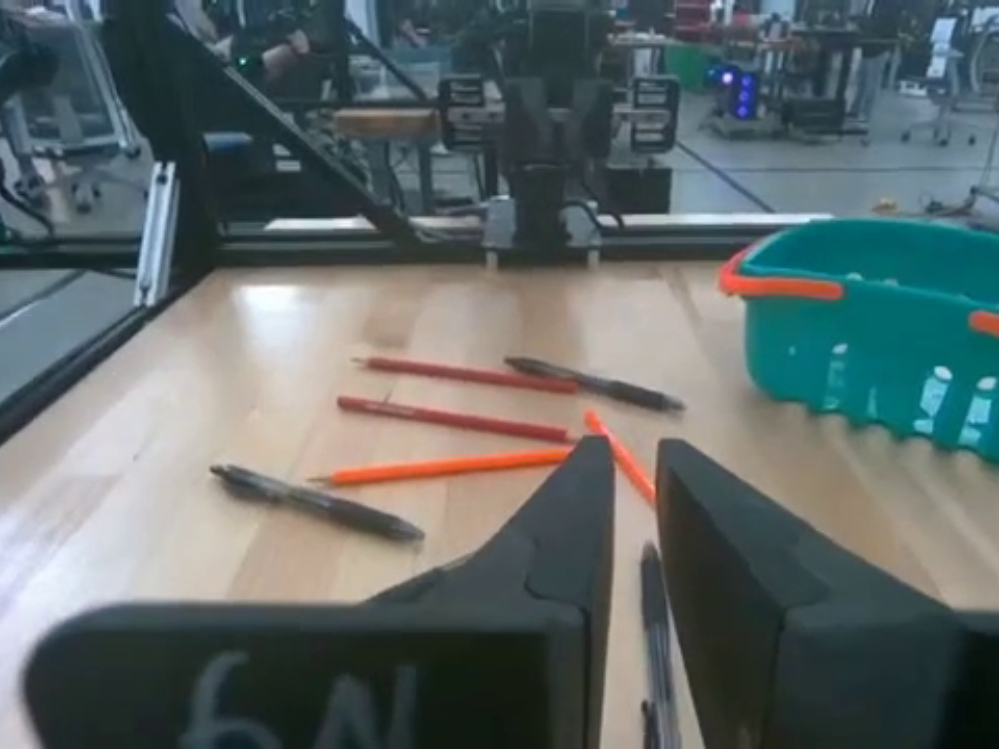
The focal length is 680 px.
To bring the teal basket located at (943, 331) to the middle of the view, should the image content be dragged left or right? Left
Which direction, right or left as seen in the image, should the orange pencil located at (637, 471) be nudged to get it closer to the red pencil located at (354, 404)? Left
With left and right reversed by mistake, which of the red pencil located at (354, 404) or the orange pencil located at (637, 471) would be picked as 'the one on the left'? The orange pencil
